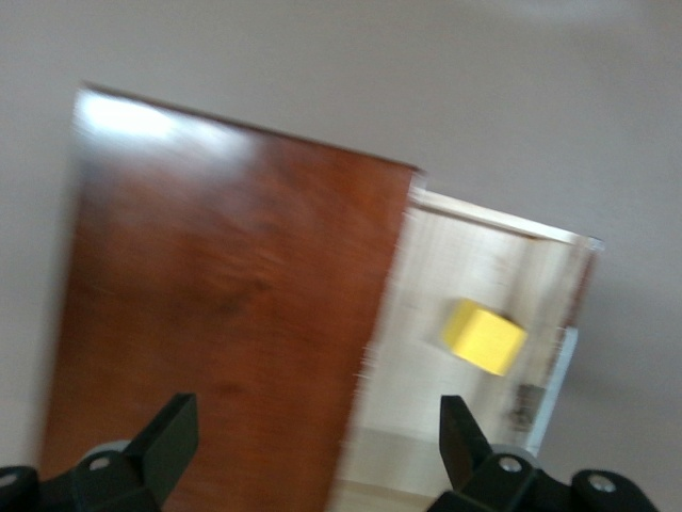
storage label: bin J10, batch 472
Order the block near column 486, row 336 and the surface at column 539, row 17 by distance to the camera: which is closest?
the block near column 486, row 336
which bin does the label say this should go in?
it should go in bin J10.
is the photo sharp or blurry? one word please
blurry
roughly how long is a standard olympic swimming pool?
an olympic swimming pool is 50 metres long.
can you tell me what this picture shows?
a wooden box with a reddish-brown top and an open drawer holding a small yellow block, seen between two black gripper fingers.
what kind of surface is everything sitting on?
a plain grey surface
